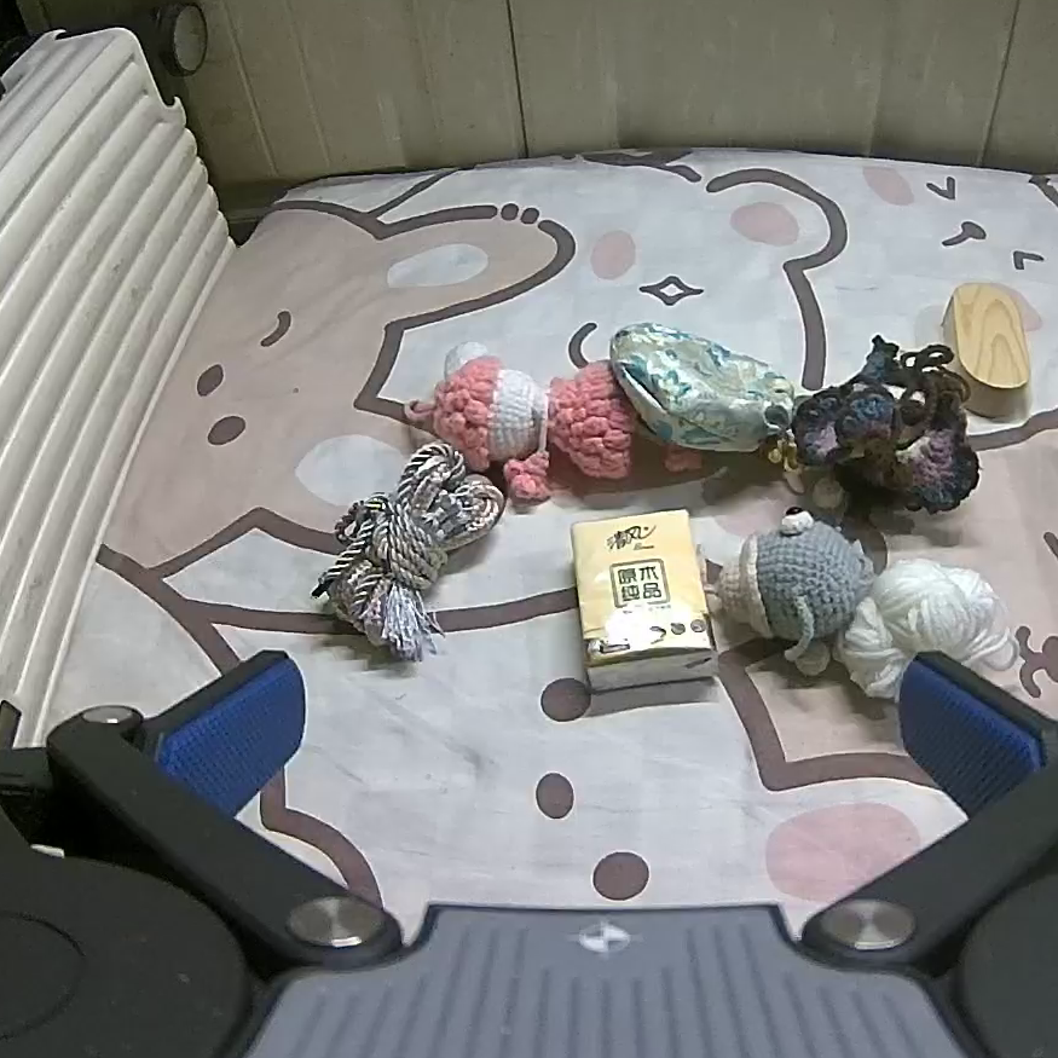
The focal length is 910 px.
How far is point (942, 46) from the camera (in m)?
0.556
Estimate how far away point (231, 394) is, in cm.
51.7
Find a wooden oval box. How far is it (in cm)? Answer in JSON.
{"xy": [989, 347], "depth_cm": 47.3}
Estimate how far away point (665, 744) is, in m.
0.359
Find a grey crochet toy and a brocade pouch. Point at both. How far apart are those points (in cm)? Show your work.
Grey crochet toy: at (803, 571), depth ≈ 35.5 cm
Brocade pouch: at (701, 391), depth ≈ 40.8 cm
Difference in the image plane ≈ 8.3 cm
Depth difference = 40.8 − 35.5 = 5.3 cm
Distance = √(difference in the image plane² + depth difference²) = √(8.3² + 5.3²) = 9.8 cm
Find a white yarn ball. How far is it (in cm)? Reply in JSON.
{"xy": [937, 613], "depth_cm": 33.4}
